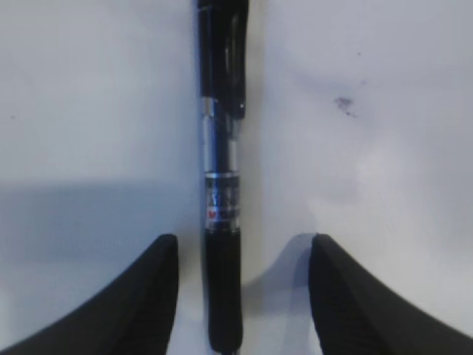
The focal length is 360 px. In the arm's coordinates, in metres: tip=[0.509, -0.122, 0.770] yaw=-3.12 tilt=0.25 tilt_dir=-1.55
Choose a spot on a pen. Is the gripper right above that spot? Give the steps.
Pen: pixel (222, 214)
Going straight down, the gripper lands at: (243, 261)
Error right in the picture ≈ -0.007 m
Error up in the picture ≈ 0.018 m
Picture right, in the arm's axes = (cos(yaw), sin(yaw)) = (cos(-3.12), sin(-3.12)) = (-1.000, -0.022)
Picture up, in the arm's axes = (-sin(yaw), cos(yaw)) = (0.022, -1.000)
Move = error right × picture right + error up × picture up = -0.007 × (-1.000, -0.022) + 0.018 × (0.022, -1.000) = (0.007, -0.018) m
Goal = tip + move = (0.509, -0.122) + (0.007, -0.018) = (0.516, -0.140) m
Distance to move = √(0.007² + (-0.018)²) = 0.019 m
Lined up (within 0.02 m)? 0.019 < 0.02, so yes
